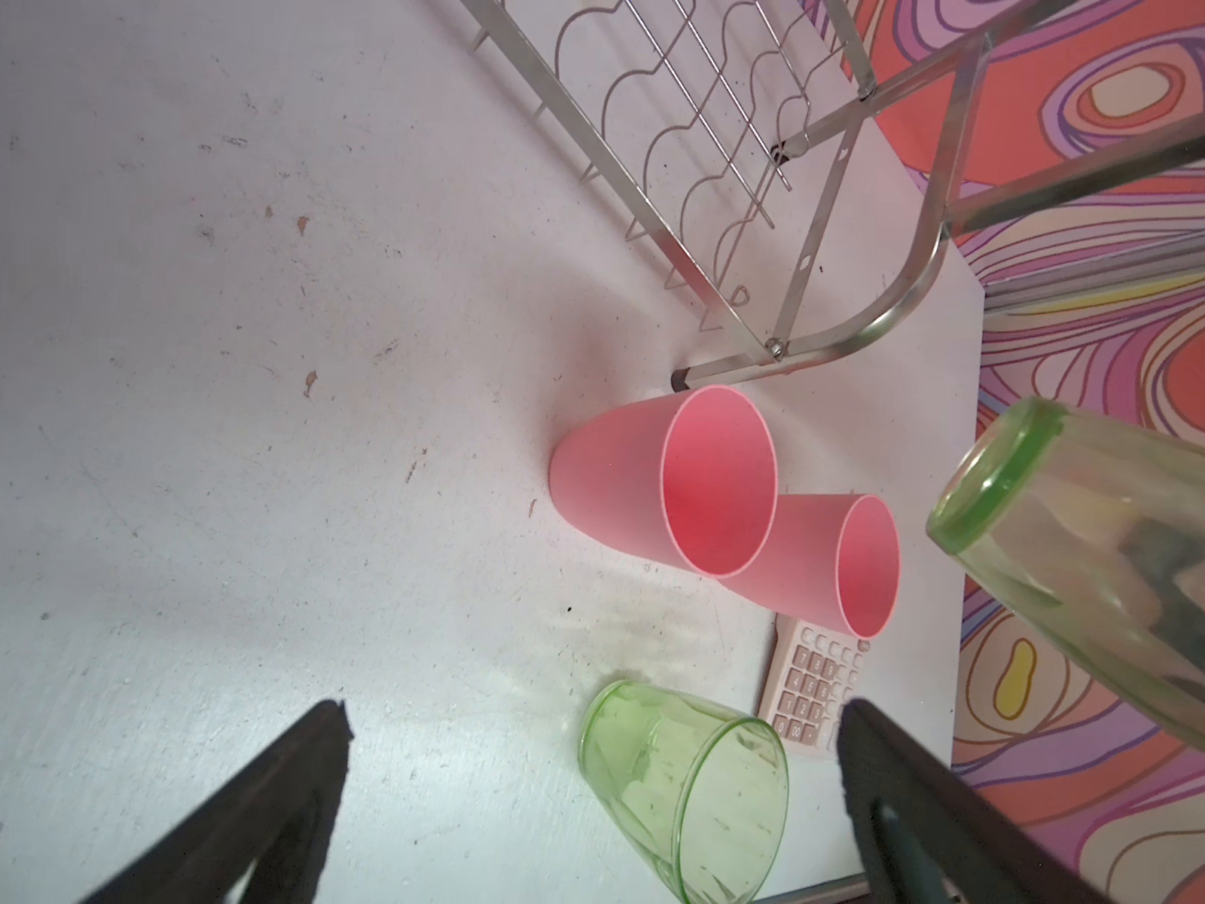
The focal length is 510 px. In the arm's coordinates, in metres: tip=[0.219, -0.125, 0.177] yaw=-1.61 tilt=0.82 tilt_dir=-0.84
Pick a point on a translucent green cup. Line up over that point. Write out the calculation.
Translucent green cup: pixel (685, 764)
Spot straight below the gripper: (356, 588)
Offset right in the picture ≈ 0.122 m
Offset up in the picture ≈ -0.075 m
Picture right, in the arm's axes = (cos(yaw), sin(yaw)) = (cos(-1.61), sin(-1.61)) = (-0.039, -0.999)
Picture up, in the arm's axes = (-sin(yaw), cos(yaw)) = (0.999, -0.039)
Move = offset right · picture right + offset up · picture up = 0.122 · (-0.039, -0.999) + (-0.075) · (0.999, -0.039) = (-0.080, -0.119) m
Goal = tip + move = (0.219, -0.125) + (-0.080, -0.119) = (0.139, -0.244) m
Distance to move = √((-0.080)² + (-0.119)²) = 0.143 m
Lined up before moving (within 0.02 m)? 0.143 ≥ 0.02, so no
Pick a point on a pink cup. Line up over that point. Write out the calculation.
Pink cup: pixel (821, 575)
Spot straight below the gripper: (356, 588)
Offset right in the picture ≈ 0.219 m
Offset up in the picture ≈ -0.005 m (as if seen from straight overhead; perspective puts the point's pixel above the landing spot)
Picture right, in the arm's axes = (cos(yaw), sin(yaw)) = (cos(-1.61), sin(-1.61)) = (-0.039, -0.999)
Picture up, in the arm's axes = (-sin(yaw), cos(yaw)) = (0.999, -0.039)
Move = offset right · picture right + offset up · picture up = 0.219 · (-0.039, -0.999) + (-0.005) · (0.999, -0.039) = (-0.014, -0.219) m
Goal = tip + move = (0.219, -0.125) + (-0.014, -0.219) = (0.205, -0.344) m
Distance to move = √((-0.014)² + (-0.219)²) = 0.219 m
Lined up before moving (within 0.02 m)? 0.219 ≥ 0.02, so no
